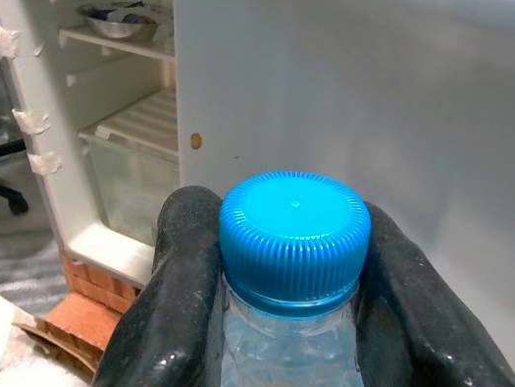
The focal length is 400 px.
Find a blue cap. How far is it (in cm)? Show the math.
Pixel: (294, 233)
Edges: (220, 245), (367, 245)
Size in the image = 367 - 220 = 147 px
True size ~ 2.6 cm
Depth = focal length * true size / size in the image = 400 * 2.6 / 147 = 7.1 cm
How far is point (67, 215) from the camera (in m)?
0.781
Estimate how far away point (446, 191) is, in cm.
19.9
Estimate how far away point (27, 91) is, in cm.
61.4
